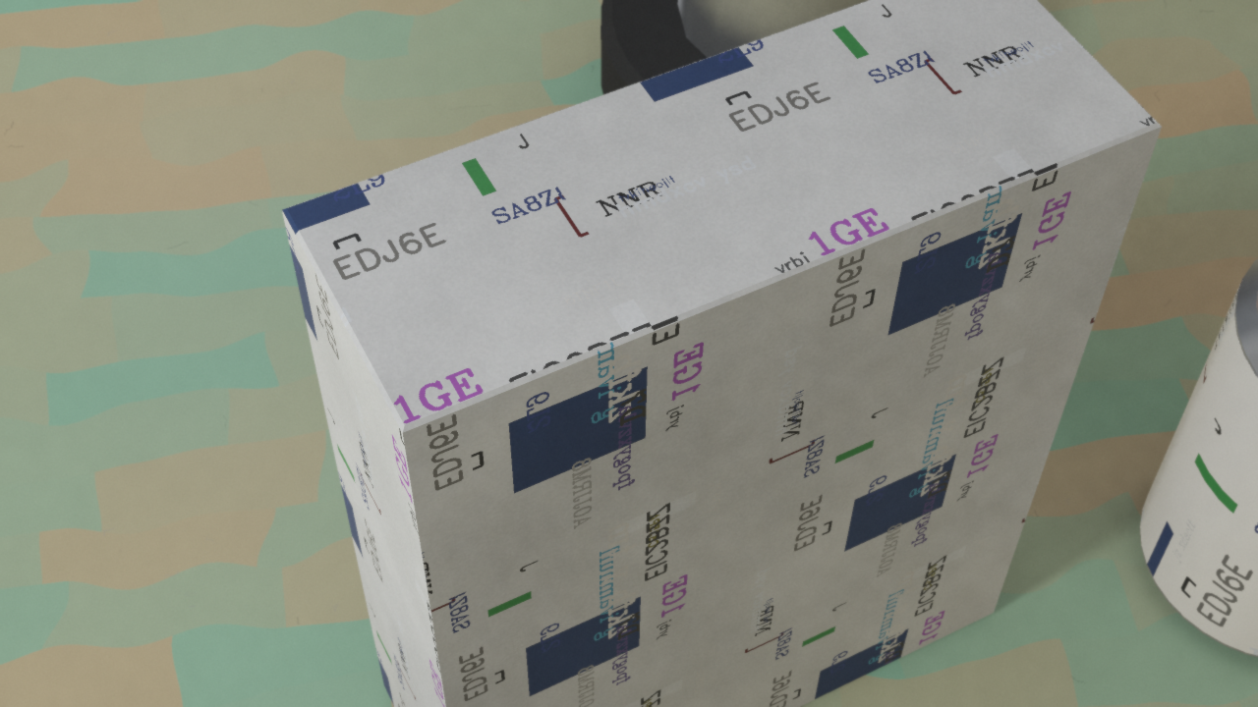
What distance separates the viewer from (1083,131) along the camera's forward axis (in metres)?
0.356

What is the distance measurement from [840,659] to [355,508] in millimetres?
150

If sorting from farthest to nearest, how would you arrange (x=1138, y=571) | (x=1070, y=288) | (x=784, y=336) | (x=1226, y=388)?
(x=1138, y=571)
(x=1226, y=388)
(x=1070, y=288)
(x=784, y=336)

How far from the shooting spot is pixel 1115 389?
1.853 ft

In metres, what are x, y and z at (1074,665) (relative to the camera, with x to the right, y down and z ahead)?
(0.127, 0.089, 0.504)

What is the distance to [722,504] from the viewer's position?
386 mm

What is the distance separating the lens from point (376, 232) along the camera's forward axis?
33.7cm

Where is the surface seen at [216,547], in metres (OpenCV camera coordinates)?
(-0.122, 0.058, 0.526)

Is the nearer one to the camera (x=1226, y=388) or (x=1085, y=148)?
(x=1085, y=148)

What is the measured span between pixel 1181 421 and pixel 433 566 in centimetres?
24.3

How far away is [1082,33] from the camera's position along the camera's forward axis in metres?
0.667

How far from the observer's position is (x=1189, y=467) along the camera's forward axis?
481 mm

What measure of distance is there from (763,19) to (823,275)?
0.843 feet

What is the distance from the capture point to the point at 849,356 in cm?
36.5

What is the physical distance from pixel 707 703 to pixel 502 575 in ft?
0.389

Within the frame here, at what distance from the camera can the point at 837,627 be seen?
46.7cm

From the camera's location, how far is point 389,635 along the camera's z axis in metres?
0.441

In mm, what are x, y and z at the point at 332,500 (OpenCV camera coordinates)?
(-90, 44, 536)

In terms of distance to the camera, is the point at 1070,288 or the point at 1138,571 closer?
the point at 1070,288

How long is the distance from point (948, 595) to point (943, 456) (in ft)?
0.261

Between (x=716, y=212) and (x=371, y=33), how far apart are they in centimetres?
35.4

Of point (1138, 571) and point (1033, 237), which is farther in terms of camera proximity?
point (1138, 571)

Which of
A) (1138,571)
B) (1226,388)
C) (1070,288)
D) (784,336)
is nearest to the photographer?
(784,336)
